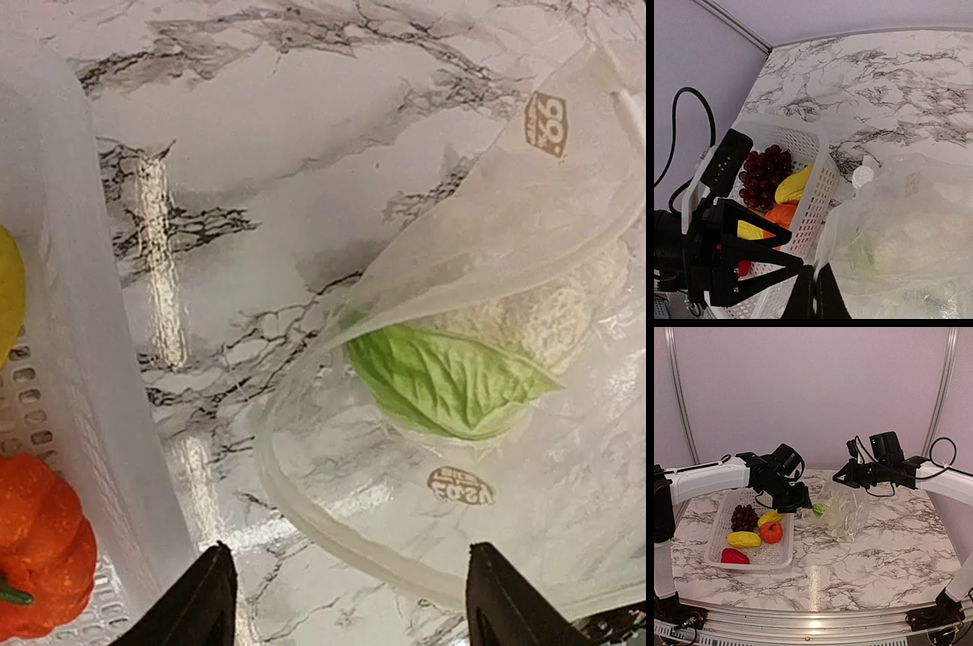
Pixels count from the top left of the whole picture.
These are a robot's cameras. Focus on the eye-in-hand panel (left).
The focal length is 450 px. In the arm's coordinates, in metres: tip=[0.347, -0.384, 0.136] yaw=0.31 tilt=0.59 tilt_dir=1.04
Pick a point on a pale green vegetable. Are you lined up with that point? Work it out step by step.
Pale green vegetable: at (459, 384)
Where the gripper would land: (228, 431)
Offset right in the image ≈ 0.047 m
Offset up in the image ≈ 0.035 m
Image right, in the arm's axes = (cos(yaw), sin(yaw)) = (cos(0.31), sin(0.31)) = (0.952, 0.305)
Image up, in the arm's axes = (-sin(yaw), cos(yaw)) = (-0.305, 0.952)
Move = offset right × image right + offset up × image up = 0.047 × (0.952, 0.305) + 0.035 × (-0.305, 0.952) = (0.034, 0.048) m
Target = tip + move = (0.347, -0.384) + (0.034, 0.048) = (0.381, -0.336) m
Length of the move = √(0.034² + 0.048²) = 0.059 m
Lined up (within 0.02 m)? 0.059 ≥ 0.02, so no
